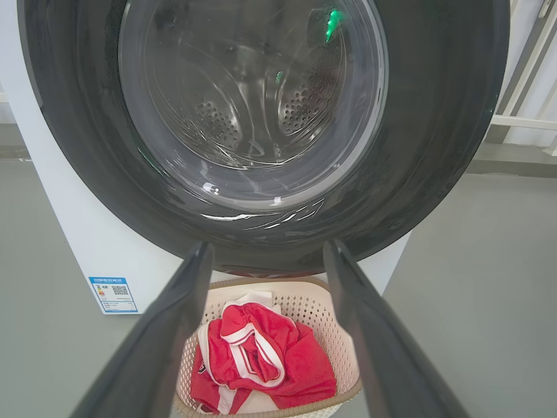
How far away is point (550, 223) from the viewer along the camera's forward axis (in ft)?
3.415

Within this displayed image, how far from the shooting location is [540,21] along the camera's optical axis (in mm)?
1113

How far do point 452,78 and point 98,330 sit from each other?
29.87 inches

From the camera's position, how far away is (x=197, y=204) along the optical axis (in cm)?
42.4

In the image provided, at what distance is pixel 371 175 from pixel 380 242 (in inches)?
3.76

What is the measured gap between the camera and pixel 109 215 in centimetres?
44.7

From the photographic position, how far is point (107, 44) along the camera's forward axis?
0.312 m

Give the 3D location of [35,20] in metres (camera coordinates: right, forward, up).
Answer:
(-0.246, 0.255, 0.191)

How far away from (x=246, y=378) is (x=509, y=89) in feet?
5.297

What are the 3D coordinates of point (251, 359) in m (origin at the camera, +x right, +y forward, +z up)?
(-0.046, 0.471, -0.251)

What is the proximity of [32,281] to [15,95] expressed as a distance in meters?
0.553

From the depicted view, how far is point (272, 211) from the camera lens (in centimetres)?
43.9

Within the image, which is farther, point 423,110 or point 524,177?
point 524,177

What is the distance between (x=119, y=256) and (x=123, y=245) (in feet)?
0.098

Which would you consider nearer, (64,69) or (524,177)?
(64,69)

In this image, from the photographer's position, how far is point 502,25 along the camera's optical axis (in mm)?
241

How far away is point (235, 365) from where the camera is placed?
46.5cm

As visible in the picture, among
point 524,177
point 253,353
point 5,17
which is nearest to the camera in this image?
point 5,17

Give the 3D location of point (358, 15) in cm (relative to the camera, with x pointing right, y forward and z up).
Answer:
(9.7, 33.5, 23.6)

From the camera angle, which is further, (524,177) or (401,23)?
(524,177)

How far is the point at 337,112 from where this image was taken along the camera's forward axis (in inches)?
15.97

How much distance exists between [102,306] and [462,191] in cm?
133.3

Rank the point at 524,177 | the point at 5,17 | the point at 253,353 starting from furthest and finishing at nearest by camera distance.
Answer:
the point at 524,177
the point at 253,353
the point at 5,17
